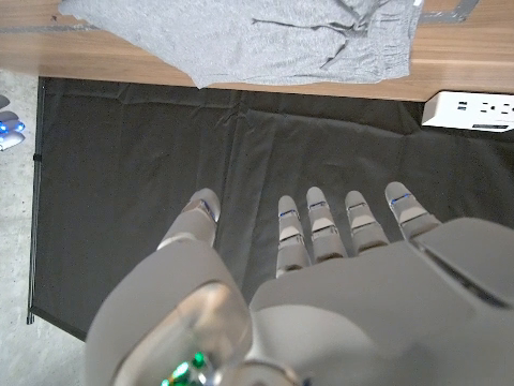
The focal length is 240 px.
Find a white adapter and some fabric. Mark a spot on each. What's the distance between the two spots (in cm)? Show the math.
White adapter: at (496, 113), depth ~ 42.5 cm
Fabric: at (265, 42), depth ~ 37.3 cm
Offset across the image ~ 42.4 cm
Depth offset = 42.5 - 37.3 = 5.2 cm
Straight-line distance = sqrt(offset across the image**2 + depth offset**2) = sqrt(42.4**2 + 5.2**2) = 42.7 cm
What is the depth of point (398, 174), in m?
0.53
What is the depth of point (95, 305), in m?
0.80
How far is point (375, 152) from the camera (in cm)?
54.5
